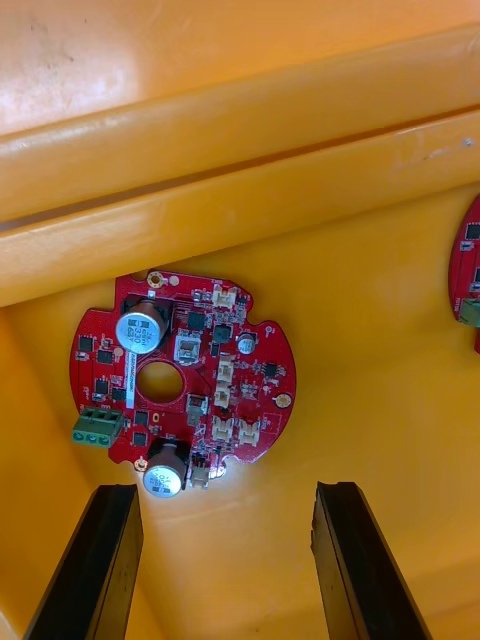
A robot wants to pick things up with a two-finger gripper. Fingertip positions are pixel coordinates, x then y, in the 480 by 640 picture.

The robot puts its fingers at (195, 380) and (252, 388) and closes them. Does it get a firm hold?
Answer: Yes

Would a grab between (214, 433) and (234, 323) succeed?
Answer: No

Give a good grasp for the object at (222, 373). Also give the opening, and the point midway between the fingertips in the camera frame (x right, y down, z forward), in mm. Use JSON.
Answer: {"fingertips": [[188, 373], [261, 383]], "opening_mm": 28, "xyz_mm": [-2, 26, 153]}

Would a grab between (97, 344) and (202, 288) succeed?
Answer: Yes

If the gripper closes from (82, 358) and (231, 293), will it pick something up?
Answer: Yes

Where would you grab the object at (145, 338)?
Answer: [[113, 354], [204, 310]]

